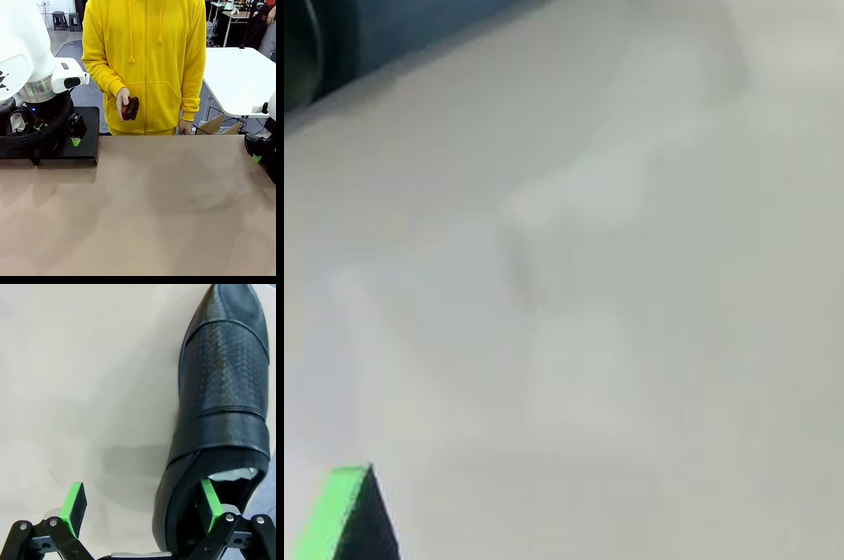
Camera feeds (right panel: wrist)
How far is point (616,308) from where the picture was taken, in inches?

15.2

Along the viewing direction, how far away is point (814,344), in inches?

14.6

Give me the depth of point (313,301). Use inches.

16.2

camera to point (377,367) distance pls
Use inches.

16.2

